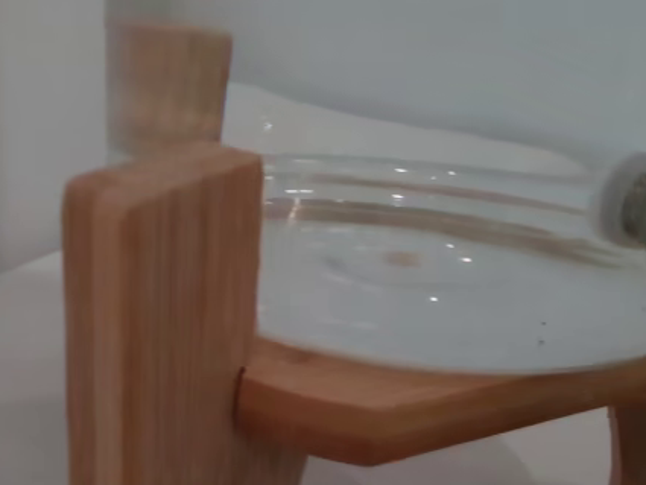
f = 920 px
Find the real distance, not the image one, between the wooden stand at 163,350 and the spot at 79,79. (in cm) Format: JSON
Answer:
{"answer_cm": 29.2}
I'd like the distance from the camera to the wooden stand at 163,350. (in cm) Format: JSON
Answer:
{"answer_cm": 14.7}
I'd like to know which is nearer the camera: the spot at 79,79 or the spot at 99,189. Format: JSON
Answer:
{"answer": "spot at 99,189"}
